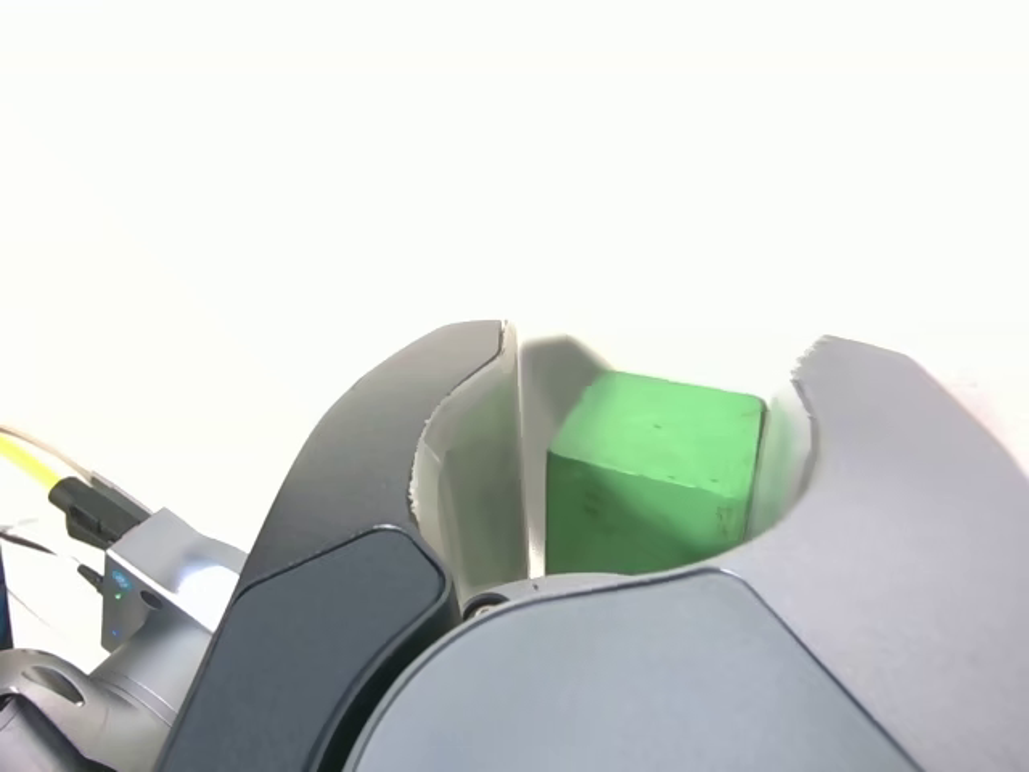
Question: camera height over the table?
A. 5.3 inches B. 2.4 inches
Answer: A.

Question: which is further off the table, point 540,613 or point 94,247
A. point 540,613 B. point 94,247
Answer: A.

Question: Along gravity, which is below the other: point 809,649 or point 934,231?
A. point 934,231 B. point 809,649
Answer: A.

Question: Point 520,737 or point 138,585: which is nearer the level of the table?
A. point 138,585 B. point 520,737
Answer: A.

